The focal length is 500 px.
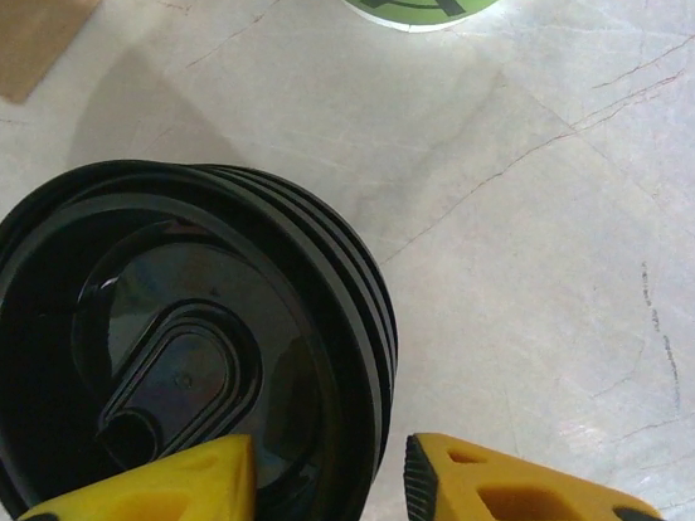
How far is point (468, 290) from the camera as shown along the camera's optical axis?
144 millimetres

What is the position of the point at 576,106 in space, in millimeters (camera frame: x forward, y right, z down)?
(138, 62, -42)

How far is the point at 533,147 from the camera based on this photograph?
5.48 inches

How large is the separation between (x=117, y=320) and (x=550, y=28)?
13.3 centimetres

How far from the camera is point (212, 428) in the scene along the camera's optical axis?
10.5 centimetres

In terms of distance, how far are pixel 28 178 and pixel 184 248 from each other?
0.246 ft

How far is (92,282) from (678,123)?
0.510ft

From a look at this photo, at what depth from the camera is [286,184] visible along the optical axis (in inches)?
4.90

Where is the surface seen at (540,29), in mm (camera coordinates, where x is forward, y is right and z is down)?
(135, 51, -62)

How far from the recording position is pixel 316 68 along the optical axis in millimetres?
137

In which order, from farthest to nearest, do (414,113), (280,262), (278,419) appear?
(414,113) > (278,419) > (280,262)

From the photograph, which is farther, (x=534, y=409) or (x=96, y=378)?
(x=534, y=409)

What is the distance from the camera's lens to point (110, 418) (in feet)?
0.368

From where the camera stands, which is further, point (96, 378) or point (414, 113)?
point (414, 113)

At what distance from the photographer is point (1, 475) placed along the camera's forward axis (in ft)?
0.330

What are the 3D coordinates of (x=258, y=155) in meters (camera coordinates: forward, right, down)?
(0.140, -0.025, -0.030)

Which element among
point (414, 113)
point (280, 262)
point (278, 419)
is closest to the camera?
point (280, 262)

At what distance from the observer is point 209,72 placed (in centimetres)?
13.7

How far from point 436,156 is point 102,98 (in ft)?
0.315

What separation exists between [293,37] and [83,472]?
122 mm

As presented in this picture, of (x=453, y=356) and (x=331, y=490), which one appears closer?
(x=331, y=490)

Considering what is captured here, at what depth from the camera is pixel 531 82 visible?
0.137m

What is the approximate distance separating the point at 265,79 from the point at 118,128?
0.146ft
